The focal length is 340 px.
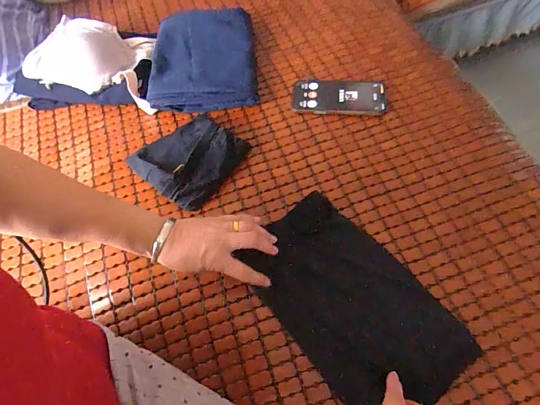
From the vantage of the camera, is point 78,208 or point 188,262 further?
point 188,262

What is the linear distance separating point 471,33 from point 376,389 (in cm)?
111.2

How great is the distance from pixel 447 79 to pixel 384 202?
301 millimetres

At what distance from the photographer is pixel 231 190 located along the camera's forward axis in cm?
52.9

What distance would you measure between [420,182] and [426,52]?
1.065 ft

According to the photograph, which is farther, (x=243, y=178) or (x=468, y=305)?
(x=243, y=178)

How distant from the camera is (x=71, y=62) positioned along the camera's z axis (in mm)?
590

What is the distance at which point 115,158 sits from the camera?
57.2 cm

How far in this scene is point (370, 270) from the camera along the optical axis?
0.453 metres

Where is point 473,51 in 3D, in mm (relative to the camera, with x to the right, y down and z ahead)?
(643, -477, 1080)

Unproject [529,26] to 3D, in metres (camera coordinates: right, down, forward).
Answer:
(0.851, -0.581, 1.122)

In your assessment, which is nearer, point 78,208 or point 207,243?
point 78,208

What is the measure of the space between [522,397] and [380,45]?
0.602 meters

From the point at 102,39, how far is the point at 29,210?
0.444 m

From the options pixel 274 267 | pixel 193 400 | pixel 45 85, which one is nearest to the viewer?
pixel 193 400

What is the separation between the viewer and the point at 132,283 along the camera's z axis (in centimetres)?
46.6

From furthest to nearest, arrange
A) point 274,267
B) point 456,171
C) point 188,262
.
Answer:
1. point 456,171
2. point 274,267
3. point 188,262

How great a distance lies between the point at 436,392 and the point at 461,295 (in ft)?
0.399

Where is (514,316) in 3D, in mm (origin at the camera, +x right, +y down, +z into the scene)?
(298, 139, 415)

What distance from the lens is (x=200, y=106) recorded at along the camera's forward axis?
24.03 inches

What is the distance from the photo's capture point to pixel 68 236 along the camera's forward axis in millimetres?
368

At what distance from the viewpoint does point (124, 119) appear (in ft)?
2.030

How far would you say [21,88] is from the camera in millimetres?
631
